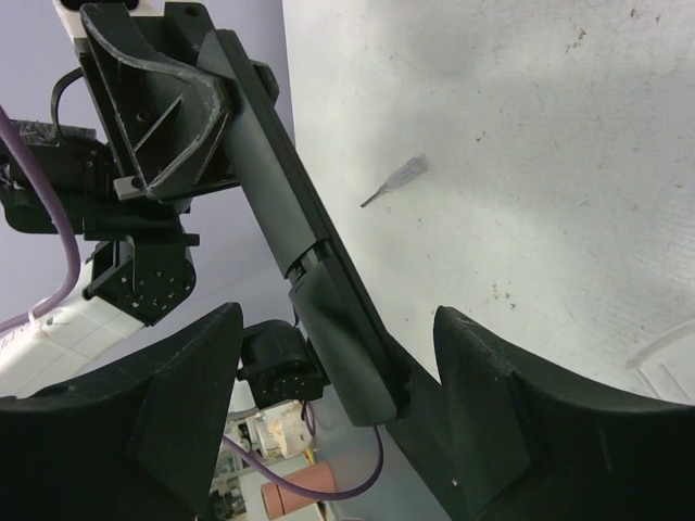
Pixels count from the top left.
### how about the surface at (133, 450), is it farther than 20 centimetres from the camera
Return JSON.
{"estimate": false}

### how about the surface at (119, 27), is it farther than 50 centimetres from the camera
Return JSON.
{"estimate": false}

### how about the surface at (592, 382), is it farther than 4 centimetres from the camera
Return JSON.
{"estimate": true}

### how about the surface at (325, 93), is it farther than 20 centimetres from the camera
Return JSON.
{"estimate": true}

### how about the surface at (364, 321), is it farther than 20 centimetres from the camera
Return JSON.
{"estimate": false}

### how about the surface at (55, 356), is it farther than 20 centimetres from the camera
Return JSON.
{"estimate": true}

